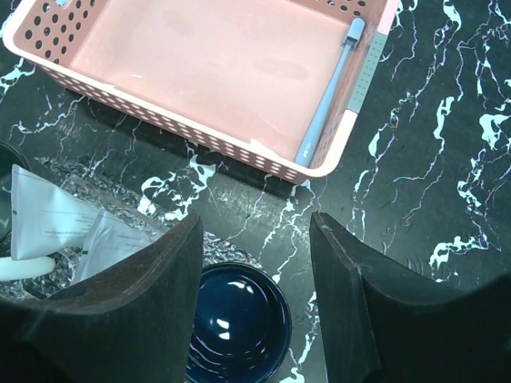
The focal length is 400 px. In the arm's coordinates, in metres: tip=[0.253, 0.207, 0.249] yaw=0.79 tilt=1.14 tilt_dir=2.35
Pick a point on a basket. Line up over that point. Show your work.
Basket: pixel (193, 34)
Where the gripper would land: (243, 252)
Gap right in the image ≈ -0.056 m
Gap up in the image ≈ 0.228 m
Image right, in the arm's axes = (cos(yaw), sin(yaw)) = (cos(0.79), sin(0.79)) = (0.704, 0.710)
Image up, in the arm's axes = (-sin(yaw), cos(yaw)) = (-0.710, 0.704)
Move = gap right · image right + gap up · image up = -0.056 · (0.704, 0.710) + 0.228 · (-0.710, 0.704) = (-0.201, 0.121) m
Target = tip + move = (0.253, 0.207) + (-0.201, 0.121) = (0.052, 0.328) m
Distance to move = √((-0.201)² + 0.121²) = 0.235 m
Lined up to begin with (within 0.02 m)? 0.235 ≥ 0.02, so no
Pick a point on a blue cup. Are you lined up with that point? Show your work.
Blue cup: pixel (241, 328)
Where the gripper would land: (243, 252)
Gap right in the image ≈ -0.002 m
Gap up in the image ≈ -0.066 m
Image right, in the arm's axes = (cos(yaw), sin(yaw)) = (cos(0.79), sin(0.79)) = (0.704, 0.710)
Image up, in the arm's axes = (-sin(yaw), cos(yaw)) = (-0.710, 0.704)
Move = gap right · image right + gap up · image up = -0.002 · (0.704, 0.710) + (-0.066) · (-0.710, 0.704) = (0.045, -0.048) m
Target = tip + move = (0.253, 0.207) + (0.045, -0.048) = (0.298, 0.159) m
Distance to move = √(0.045² + (-0.048)²) = 0.066 m
Lined up (within 0.02 m)? 0.066 ≥ 0.02, so no
